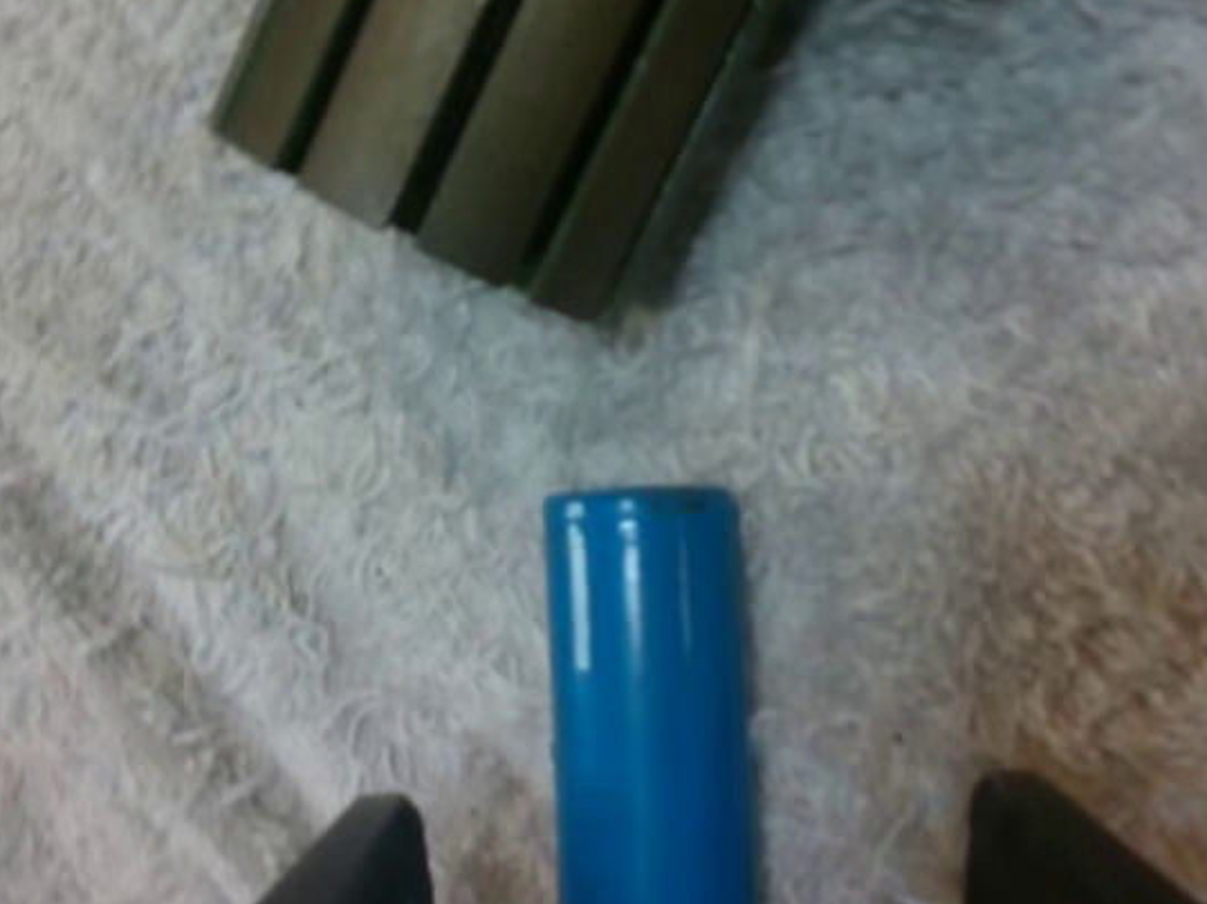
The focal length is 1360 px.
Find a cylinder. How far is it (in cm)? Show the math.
Pixel: (647, 570)
Edges: (554, 740), (749, 732)
Size in pixels = √((749 − 554)² + (740 − 732)²) = 195 px
Real size ≈ 1.8 cm
Distance from the camera = focal length × real size / size in pixels = 1360 × 1.8 / 195 = 12.6 cm
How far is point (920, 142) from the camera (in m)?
0.125
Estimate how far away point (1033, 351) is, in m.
0.121
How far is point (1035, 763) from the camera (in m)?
0.120
